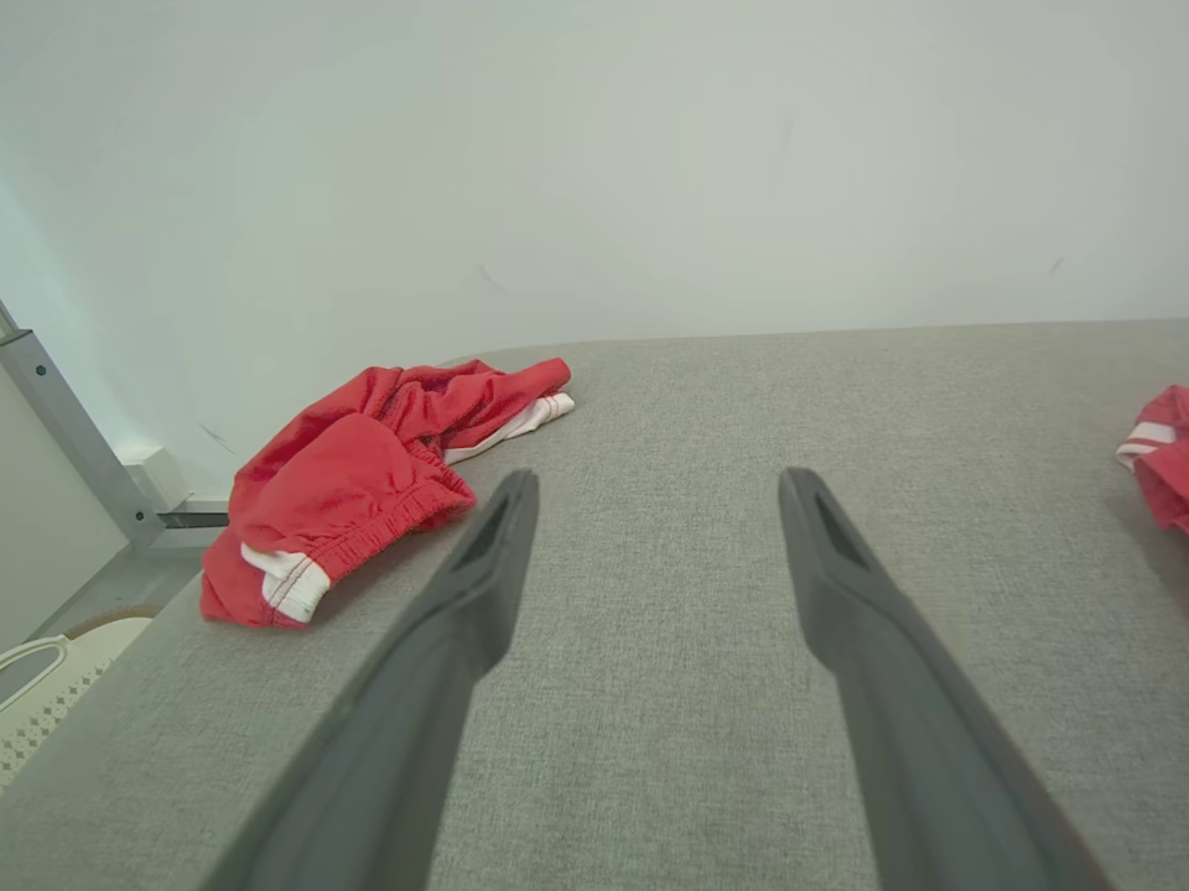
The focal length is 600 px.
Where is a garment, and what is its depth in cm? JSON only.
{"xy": [349, 484], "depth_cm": 28.4}
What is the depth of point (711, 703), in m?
0.210
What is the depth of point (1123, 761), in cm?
17.8
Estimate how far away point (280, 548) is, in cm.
26.4
